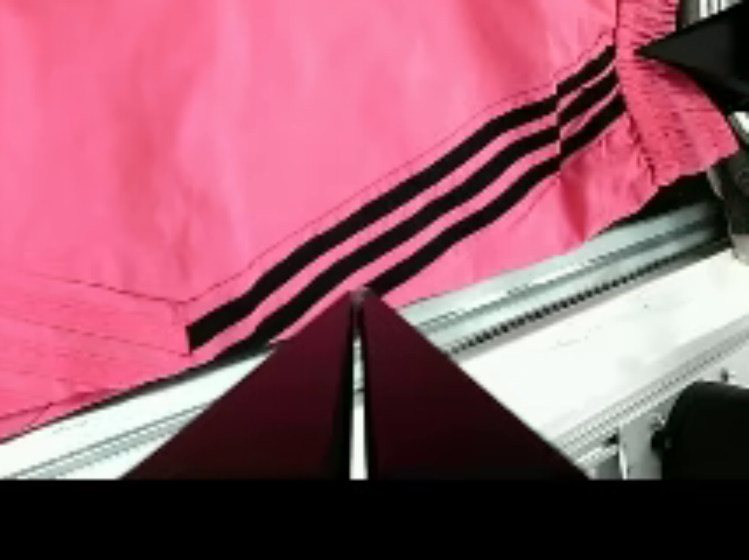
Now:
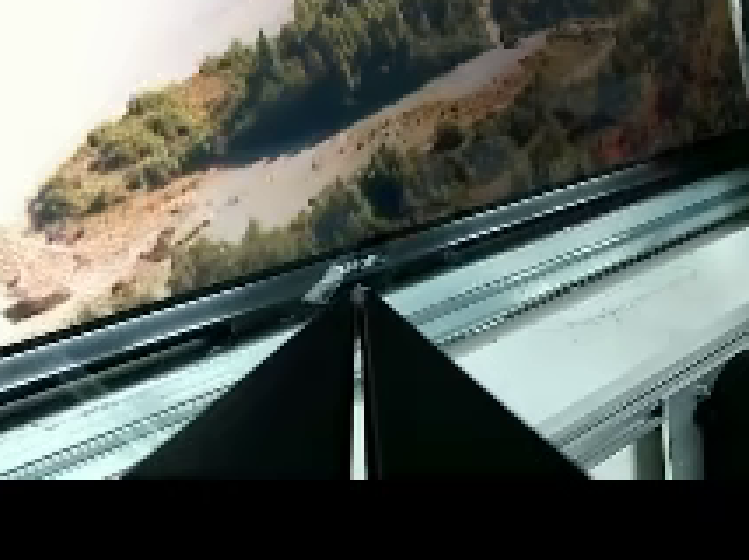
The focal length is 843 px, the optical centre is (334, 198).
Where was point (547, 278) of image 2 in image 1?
[503, 296]
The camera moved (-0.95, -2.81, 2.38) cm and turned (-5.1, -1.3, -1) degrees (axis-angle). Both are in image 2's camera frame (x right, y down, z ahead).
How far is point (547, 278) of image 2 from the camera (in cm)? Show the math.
Same point in image 1: (503, 296)
Lens distortion: small
With the camera's turn undone = (503, 296) rotated by (5.1, 1.3, 1) degrees = (521, 224)
Disparity in y = 224 - 278 = -54 px
Pixels from centre = 224 - 198 = 26 px
Depth = (focal length × move down - pixels from centre × move ahead) / disparity = (843 × (-2.81) - 26 × 2.38) / (-54) = (-2368.83 - 61.88) / (-54) = -2430.71 / (-54) = 45.0 cm
